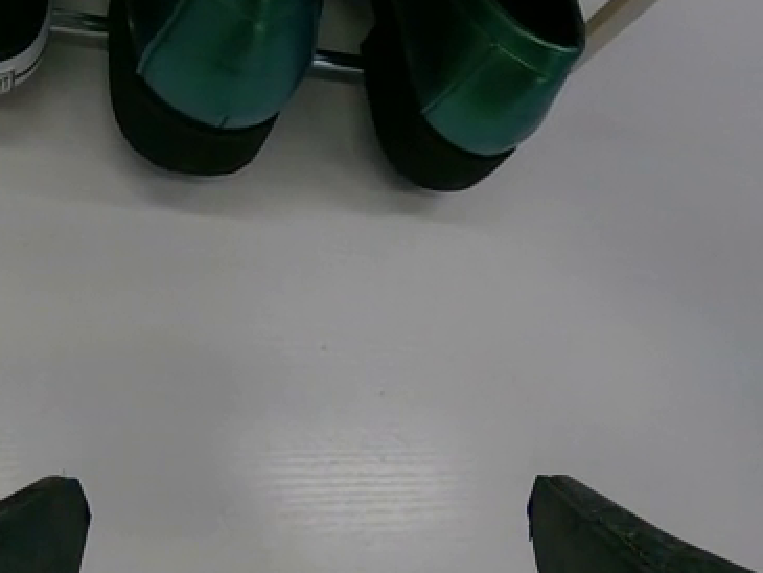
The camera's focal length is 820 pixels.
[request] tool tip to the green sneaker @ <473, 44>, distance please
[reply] It's 29 centimetres.
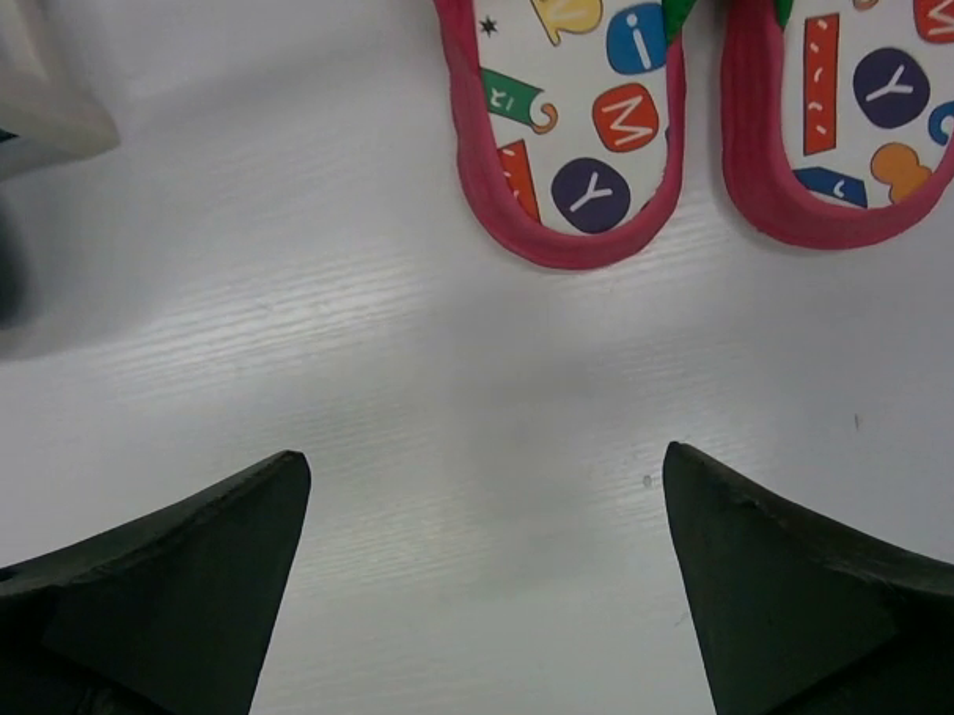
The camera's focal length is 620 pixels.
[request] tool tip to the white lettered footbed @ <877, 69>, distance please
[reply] It's 19 centimetres.
